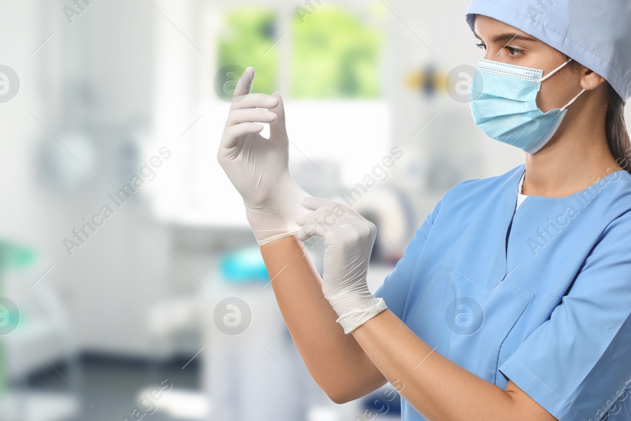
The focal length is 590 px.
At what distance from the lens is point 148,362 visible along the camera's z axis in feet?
6.20

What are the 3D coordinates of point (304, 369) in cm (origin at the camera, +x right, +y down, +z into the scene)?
(-3, 44, 165)

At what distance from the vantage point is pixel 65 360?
193 centimetres

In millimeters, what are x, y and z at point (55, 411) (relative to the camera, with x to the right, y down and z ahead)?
(-807, 627, 1916)

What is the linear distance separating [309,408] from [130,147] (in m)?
0.92

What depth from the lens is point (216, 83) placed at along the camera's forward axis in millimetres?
1744

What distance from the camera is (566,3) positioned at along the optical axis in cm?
63

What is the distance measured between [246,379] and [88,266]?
0.65m

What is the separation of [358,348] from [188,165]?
1158mm

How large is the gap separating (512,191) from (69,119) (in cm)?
152

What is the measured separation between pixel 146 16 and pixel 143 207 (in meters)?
0.56

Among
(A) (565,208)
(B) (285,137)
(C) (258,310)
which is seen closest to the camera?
(A) (565,208)

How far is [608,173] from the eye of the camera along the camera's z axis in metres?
0.64

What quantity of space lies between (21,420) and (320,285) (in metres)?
1.58

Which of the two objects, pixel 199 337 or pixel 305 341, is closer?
pixel 305 341

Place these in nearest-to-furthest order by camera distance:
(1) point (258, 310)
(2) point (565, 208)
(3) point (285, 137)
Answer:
(2) point (565, 208)
(3) point (285, 137)
(1) point (258, 310)

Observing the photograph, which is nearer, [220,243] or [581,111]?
[581,111]

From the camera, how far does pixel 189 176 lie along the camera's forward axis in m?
1.77

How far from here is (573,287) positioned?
0.57 meters

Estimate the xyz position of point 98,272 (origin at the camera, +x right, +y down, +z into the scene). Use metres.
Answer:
(-0.67, 0.19, 1.89)

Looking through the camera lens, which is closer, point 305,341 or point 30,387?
point 305,341

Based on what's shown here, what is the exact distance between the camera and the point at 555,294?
596 mm

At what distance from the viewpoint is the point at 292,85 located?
1694 mm
